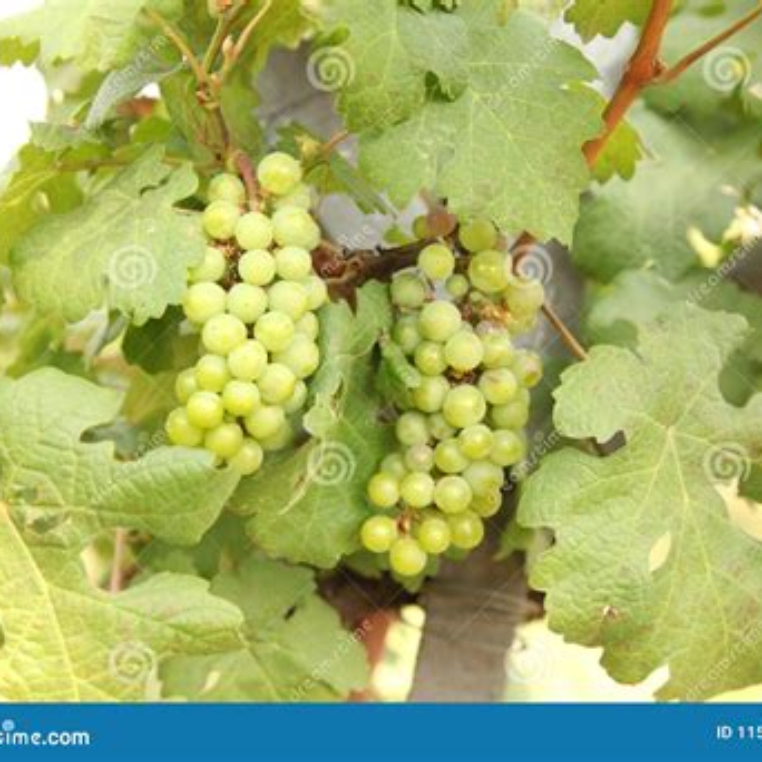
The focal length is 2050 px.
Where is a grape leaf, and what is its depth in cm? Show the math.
Pixel: (667, 509)
Endpoints: (658, 321), (680, 696)
Size in pixels = √((680 − 658)² + (696 − 321)²) = 376 px
Real size ≈ 14.6 cm
Distance = focal length × real size / size in pixels = 2050 × 14.6 / 376 = 79.6 cm
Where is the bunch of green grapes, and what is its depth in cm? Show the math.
Pixel: (455, 399)
Endpoints: (415, 573), (486, 226)
Size in pixels = √((486 − 415)² + (573 − 226)²) = 354 px
Real size ≈ 13.9 cm
Distance = focal length × real size / size in pixels = 2050 × 13.9 / 354 = 80.5 cm
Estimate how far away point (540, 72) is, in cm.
78.9
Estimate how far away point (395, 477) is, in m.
0.80
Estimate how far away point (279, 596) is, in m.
0.90
